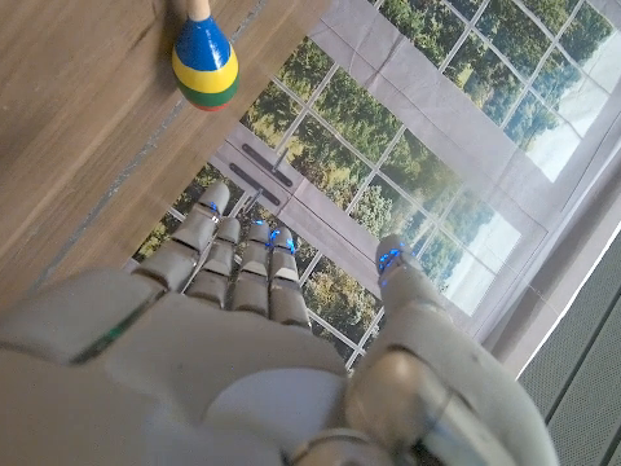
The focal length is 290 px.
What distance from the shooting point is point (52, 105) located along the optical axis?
18.0cm

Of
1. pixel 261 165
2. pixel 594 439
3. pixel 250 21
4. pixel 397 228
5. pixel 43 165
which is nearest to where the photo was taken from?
pixel 43 165

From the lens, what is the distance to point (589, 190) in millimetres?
777

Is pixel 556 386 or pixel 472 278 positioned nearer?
pixel 472 278

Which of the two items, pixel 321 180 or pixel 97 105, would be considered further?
pixel 321 180

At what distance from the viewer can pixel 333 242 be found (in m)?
0.647

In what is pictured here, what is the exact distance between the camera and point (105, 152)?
260mm

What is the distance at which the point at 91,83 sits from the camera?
0.197m

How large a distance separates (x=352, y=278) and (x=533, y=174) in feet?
1.714

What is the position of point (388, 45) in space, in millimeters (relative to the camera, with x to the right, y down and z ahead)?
(175, -388, 671)

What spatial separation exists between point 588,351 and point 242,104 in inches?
60.97

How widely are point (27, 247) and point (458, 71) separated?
2.736 ft

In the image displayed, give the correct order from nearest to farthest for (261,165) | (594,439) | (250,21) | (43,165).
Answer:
(43,165), (250,21), (261,165), (594,439)

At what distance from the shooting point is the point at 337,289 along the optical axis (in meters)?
0.652

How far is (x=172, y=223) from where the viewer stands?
1.871 ft

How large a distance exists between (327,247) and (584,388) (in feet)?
4.064

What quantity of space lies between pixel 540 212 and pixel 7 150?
956 mm

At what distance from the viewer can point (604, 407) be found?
3.485ft

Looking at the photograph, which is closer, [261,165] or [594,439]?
[261,165]

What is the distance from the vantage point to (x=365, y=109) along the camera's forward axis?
0.659 m

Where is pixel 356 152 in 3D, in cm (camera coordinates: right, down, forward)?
(10.2, -16.6, 65.5)

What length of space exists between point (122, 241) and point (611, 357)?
165.0cm

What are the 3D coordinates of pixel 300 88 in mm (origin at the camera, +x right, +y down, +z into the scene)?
(-22, -284, 628)
